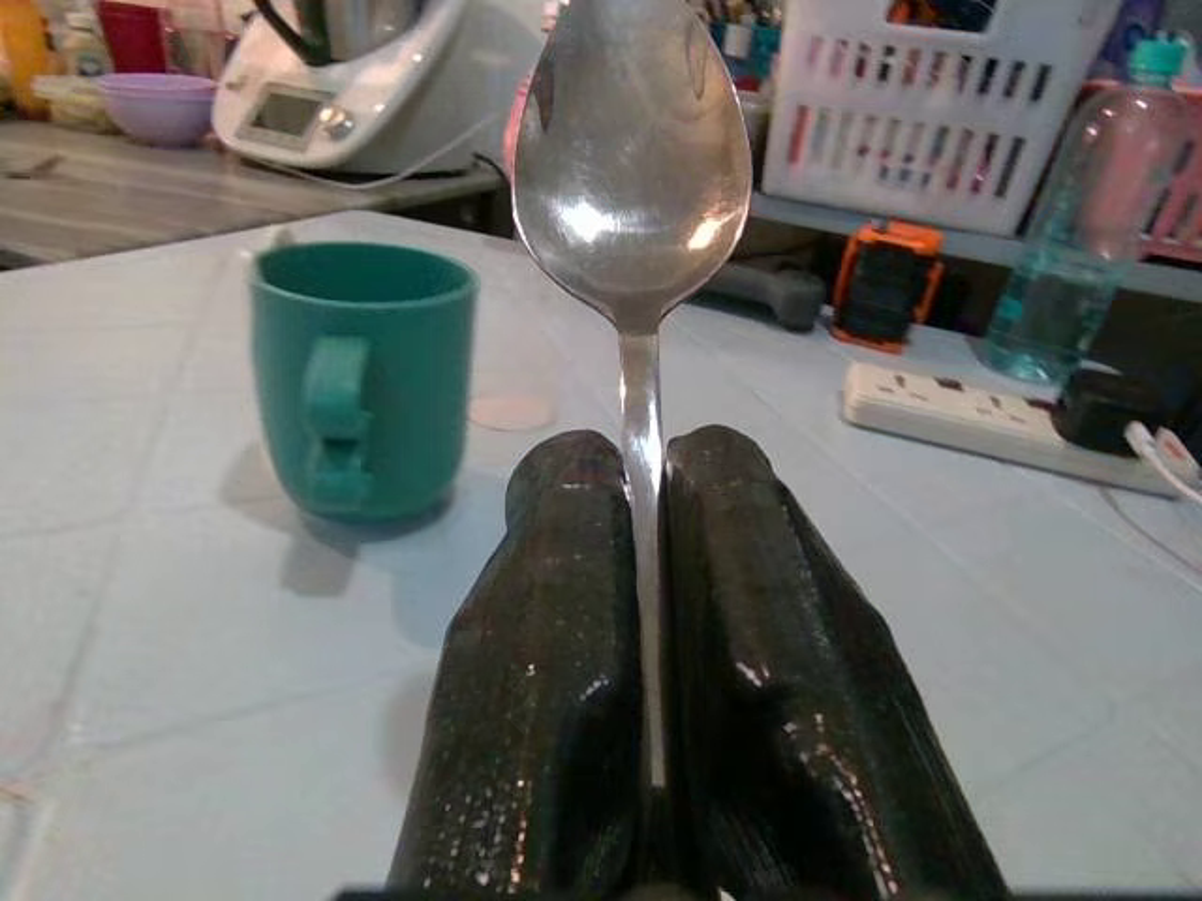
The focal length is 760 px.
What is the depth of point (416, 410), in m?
0.25
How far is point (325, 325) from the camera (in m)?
0.23
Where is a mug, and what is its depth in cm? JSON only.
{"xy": [361, 327], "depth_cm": 23.2}
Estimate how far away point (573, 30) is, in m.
0.12
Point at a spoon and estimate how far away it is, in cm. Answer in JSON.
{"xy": [631, 164], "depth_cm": 12.0}
